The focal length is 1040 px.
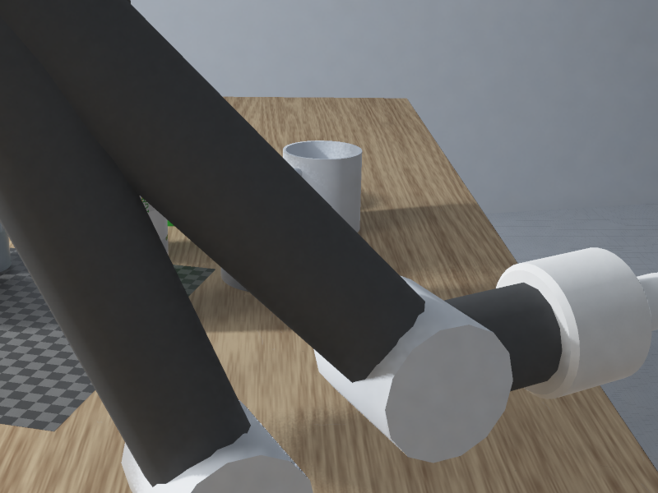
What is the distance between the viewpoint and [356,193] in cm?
114.9

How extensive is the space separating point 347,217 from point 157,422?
2.422 feet

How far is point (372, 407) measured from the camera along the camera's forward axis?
46.1 centimetres

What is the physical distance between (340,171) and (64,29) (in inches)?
30.55

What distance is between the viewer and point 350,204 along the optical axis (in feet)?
3.754

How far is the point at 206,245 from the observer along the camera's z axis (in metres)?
0.416

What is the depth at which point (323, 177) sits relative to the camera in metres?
1.120

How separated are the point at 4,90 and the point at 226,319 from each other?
0.588 m

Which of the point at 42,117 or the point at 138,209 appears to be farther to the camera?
the point at 138,209

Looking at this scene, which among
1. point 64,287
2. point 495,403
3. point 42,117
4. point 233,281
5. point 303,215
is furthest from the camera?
point 233,281

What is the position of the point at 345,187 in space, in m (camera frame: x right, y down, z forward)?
(0.017, -0.064, 1.132)

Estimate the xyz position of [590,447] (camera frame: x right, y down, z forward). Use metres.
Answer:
(0.183, 0.140, 0.726)

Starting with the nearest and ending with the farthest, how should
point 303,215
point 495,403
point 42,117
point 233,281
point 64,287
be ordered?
1. point 42,117
2. point 64,287
3. point 303,215
4. point 495,403
5. point 233,281

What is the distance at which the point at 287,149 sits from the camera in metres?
1.166

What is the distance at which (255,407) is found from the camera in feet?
2.536

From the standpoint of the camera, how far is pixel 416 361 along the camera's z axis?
447 millimetres

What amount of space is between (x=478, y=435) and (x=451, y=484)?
0.700ft

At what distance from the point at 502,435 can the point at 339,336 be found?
333 millimetres

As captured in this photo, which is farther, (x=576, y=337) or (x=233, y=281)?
(x=233, y=281)

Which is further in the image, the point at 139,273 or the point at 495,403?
the point at 495,403

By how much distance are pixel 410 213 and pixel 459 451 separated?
0.782 metres

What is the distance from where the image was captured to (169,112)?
0.379 m

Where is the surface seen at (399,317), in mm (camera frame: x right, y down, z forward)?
(31, 31, 452)
